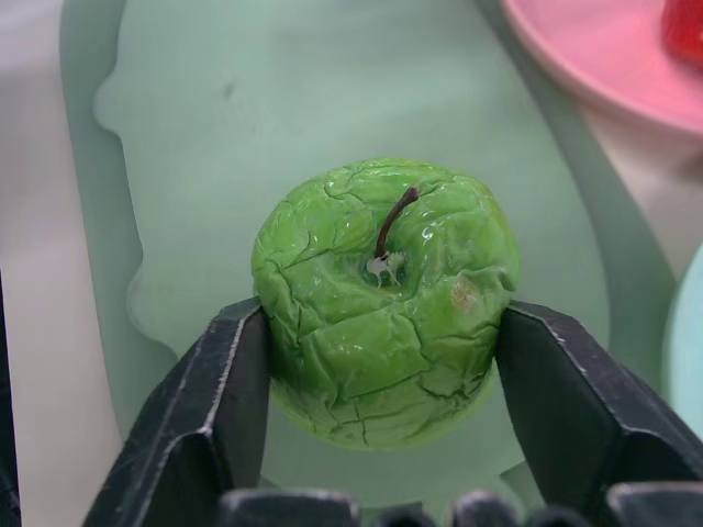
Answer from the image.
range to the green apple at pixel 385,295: 83 mm
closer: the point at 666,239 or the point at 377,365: The point at 377,365
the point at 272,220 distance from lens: 97 mm
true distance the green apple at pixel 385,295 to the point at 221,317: 31 mm
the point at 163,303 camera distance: 163 mm
